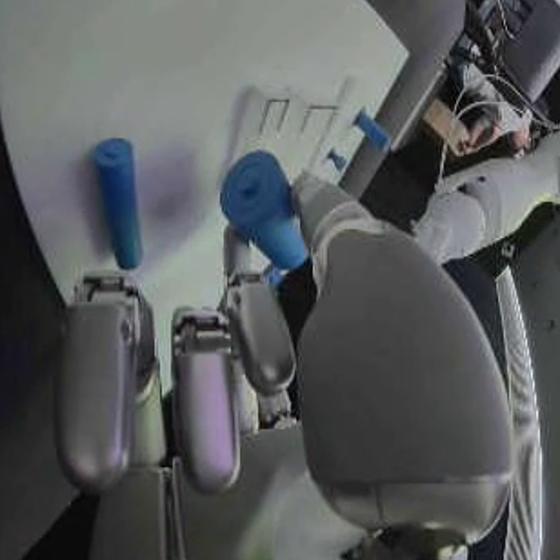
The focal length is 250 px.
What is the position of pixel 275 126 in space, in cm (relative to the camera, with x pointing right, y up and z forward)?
(-0.3, 7.2, 13.3)

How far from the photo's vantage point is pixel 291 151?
164mm

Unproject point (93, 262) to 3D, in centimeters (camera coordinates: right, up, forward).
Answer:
(-9.0, 0.7, 9.9)

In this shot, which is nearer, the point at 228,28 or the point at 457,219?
the point at 228,28

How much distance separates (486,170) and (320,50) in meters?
0.356

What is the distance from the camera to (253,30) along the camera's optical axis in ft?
0.300

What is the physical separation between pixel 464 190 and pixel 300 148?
318 millimetres

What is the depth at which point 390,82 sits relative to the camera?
0.268 m

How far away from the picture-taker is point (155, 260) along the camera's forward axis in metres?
0.141

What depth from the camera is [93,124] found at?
66 mm

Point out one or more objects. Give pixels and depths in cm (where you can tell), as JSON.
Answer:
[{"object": "board", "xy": [140, 30]}, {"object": "slim blue peg", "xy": [117, 199], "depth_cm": 7.9}]

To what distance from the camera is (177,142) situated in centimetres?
10.3

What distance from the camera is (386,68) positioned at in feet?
0.740

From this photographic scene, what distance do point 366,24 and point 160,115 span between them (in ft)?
0.553

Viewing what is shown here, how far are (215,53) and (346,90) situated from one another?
151 millimetres

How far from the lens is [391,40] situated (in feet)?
0.629

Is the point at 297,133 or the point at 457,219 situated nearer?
the point at 297,133

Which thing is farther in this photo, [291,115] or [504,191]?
[504,191]
